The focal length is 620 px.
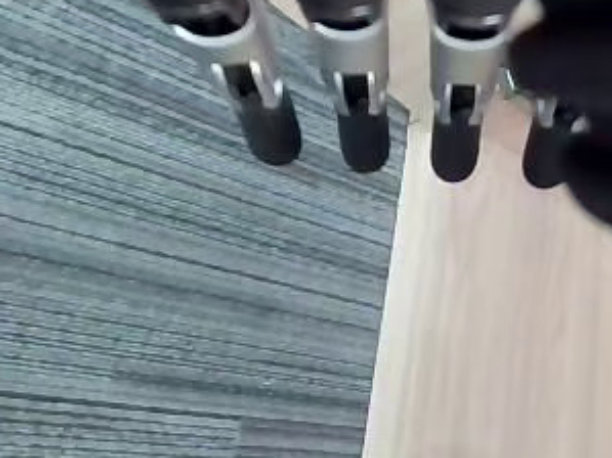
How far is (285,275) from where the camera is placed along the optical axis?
550mm

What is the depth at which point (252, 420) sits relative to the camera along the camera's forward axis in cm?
51.6

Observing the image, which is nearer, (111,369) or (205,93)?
(111,369)

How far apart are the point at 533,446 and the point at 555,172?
484 mm

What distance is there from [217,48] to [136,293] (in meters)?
0.394

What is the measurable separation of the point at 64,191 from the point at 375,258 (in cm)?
25.5

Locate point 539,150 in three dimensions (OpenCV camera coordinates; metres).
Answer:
(0.059, -0.021, 0.150)

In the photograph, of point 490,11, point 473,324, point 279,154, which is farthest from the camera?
point 473,324

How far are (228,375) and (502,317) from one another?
0.250 metres

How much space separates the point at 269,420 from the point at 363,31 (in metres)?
0.444

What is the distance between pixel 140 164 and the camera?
0.519 m

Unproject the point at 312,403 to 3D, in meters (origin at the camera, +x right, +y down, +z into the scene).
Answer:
(0.005, 0.152, 0.540)

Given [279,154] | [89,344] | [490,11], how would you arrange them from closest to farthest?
[490,11], [279,154], [89,344]

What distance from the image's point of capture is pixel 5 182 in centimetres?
48.1

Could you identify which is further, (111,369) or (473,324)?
(473,324)

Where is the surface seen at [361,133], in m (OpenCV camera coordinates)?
(0.015, -0.026, 0.170)

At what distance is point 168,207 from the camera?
1.710ft

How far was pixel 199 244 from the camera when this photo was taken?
52.5cm

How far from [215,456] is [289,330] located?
0.116m

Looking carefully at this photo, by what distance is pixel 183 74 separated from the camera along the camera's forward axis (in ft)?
1.790

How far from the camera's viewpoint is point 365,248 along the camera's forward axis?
23.12 inches

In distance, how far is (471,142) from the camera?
0.156 metres

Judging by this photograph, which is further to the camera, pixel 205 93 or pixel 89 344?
pixel 205 93
